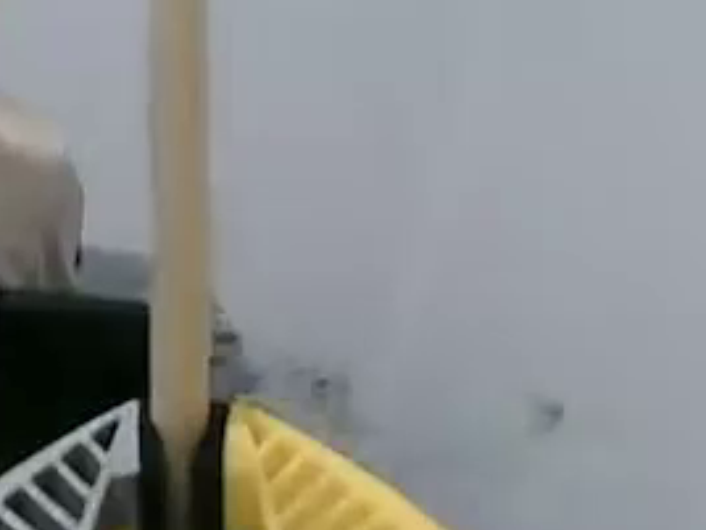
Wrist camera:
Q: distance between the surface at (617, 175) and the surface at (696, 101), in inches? ~5.4 in
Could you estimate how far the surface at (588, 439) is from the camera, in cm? ~135.4 cm
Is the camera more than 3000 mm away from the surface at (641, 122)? Nope
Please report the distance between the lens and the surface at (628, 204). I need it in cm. ~135.4 cm
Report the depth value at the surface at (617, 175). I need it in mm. ~1383 mm
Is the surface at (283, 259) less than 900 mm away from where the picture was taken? Nope
